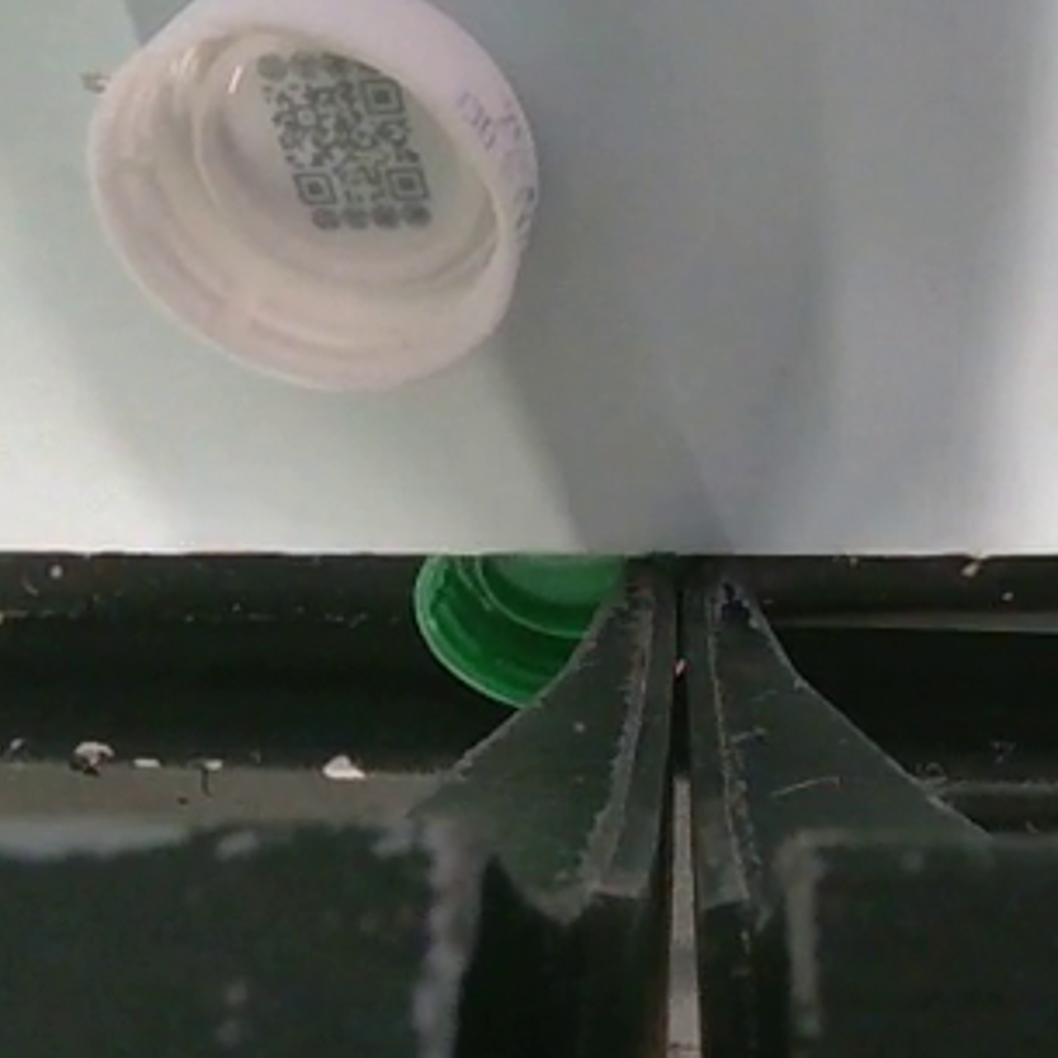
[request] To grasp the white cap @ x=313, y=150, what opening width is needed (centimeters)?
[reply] The true width of the white cap @ x=313, y=150 is 3.0 cm.
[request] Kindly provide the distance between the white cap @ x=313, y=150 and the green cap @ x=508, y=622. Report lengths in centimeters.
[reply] The segment joining the white cap @ x=313, y=150 and the green cap @ x=508, y=622 has a length of 6.5 cm.
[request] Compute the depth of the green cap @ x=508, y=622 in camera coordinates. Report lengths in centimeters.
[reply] The depth of the green cap @ x=508, y=622 is 15.2 cm.
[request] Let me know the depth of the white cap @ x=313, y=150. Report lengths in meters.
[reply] The white cap @ x=313, y=150 has a depth from the camera of 0.103 m.
